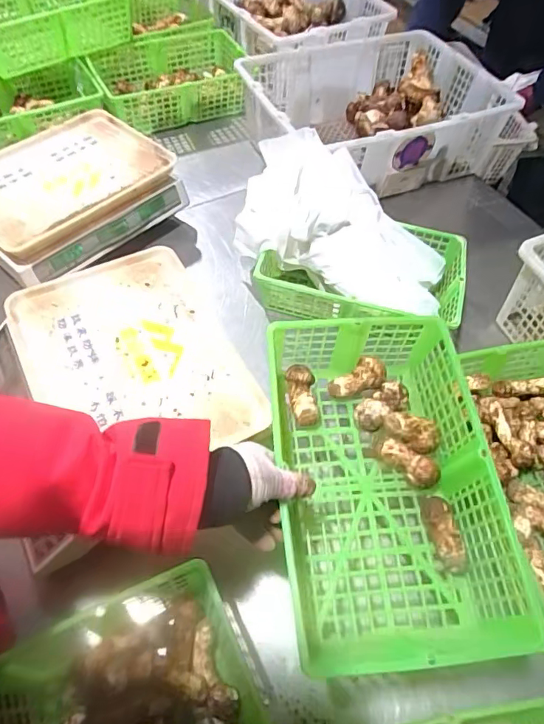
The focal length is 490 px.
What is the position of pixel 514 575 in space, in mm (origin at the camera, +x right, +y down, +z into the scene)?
(226, 199, 472)

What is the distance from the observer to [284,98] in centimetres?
115.5

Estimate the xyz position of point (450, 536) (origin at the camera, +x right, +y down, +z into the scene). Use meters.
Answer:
(0.189, 0.184, 0.532)

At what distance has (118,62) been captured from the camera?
3.710 feet

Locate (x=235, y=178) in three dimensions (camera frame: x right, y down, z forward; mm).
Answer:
(-77, -388, 1027)

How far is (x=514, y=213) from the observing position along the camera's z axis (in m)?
1.052

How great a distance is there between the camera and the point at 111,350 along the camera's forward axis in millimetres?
622

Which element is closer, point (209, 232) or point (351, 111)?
point (209, 232)

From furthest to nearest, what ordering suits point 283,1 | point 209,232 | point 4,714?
point 283,1 > point 209,232 > point 4,714

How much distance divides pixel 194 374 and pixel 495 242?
750mm

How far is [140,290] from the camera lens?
26.84 inches

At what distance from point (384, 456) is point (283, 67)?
0.922m

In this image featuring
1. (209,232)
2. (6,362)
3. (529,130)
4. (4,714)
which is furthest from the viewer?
(529,130)

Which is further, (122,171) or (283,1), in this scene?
(283,1)

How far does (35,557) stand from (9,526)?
0.818 feet

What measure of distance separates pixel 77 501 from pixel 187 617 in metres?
0.251

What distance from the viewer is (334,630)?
1.680 feet

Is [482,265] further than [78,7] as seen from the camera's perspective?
No

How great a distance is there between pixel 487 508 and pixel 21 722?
1.580 feet

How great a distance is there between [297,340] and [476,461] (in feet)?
0.771

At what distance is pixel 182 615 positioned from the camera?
0.538 m

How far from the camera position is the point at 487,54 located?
5.672ft

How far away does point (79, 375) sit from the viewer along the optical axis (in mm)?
605
